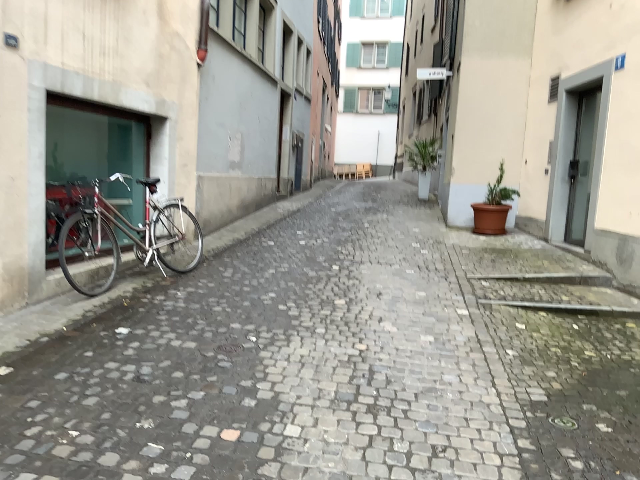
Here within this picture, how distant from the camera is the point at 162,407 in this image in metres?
2.67

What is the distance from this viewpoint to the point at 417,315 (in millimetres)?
4297

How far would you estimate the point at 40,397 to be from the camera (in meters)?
2.70

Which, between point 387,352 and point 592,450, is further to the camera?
point 387,352

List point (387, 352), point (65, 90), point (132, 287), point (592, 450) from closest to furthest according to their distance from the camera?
1. point (592, 450)
2. point (387, 352)
3. point (65, 90)
4. point (132, 287)

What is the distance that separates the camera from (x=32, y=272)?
3941mm

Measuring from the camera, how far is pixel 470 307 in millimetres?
4578

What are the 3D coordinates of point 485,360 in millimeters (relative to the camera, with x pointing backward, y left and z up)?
(-3482, -1113, -783)

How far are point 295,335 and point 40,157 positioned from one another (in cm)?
226

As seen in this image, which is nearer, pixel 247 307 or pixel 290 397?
pixel 290 397

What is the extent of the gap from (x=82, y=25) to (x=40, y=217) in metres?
1.61

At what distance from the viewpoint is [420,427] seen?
8.55 ft

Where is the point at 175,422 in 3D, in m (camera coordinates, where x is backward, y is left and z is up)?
(-2.54, 0.67, -0.87)

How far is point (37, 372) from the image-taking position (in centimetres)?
297

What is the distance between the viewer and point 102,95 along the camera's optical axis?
4.56 m

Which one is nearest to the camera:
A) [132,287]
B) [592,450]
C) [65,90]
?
[592,450]

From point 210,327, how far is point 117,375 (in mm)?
898

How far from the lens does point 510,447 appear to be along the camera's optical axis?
248 centimetres

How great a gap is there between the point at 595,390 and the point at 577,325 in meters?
1.32

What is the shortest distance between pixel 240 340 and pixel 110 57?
282cm

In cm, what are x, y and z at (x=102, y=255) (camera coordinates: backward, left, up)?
(-448, 178, -12)

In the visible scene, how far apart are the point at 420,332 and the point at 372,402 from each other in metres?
1.18

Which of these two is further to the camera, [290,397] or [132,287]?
[132,287]
